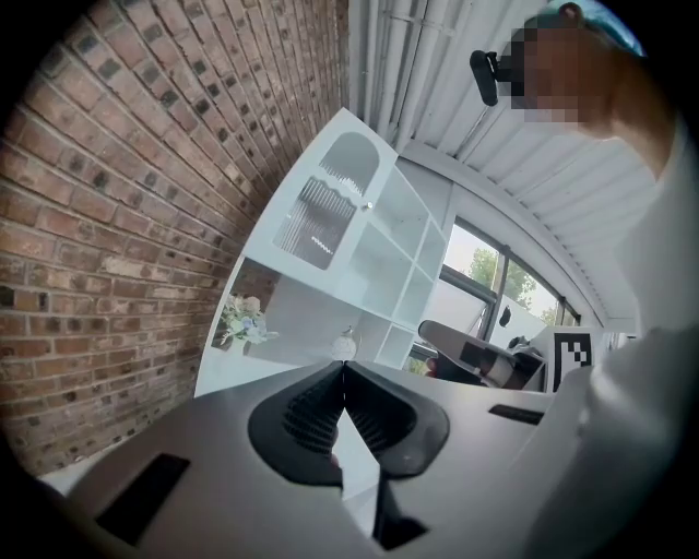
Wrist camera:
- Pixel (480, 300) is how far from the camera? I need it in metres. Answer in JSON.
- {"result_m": 1.55}
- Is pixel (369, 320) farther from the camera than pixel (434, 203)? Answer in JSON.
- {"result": false}
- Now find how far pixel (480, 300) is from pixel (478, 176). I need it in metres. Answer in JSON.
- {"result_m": 1.31}
